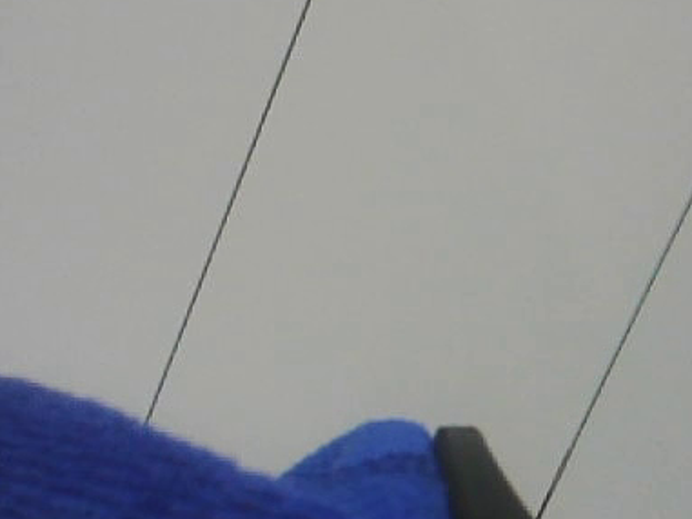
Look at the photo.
(1) Distance of the point at (326, 153) from the lens? No need to be exact.
Solution: Close to 0.90 m.
(2) Need the closer of the point at (496, 6) and the point at (22, 256) to the camera.
Solution: The point at (496, 6) is nearer the lens.
(3) Find the distance between the point at (148, 138) and the camera. No need to be exact.
Solution: The camera is 0.97 m from the point at (148, 138).
(4) Any idea how far the point at (662, 247) is from the point at (148, 138)? No need to be exact.
Solution: My estimate is 0.53 m.
(5) distance from the point at (22, 256) to the point at (326, 153)? No need to be exact.
Solution: ~0.38 m
(6) is the point at (632, 338) closer than 2 m to the camera
(Y/N)
Solution: Y
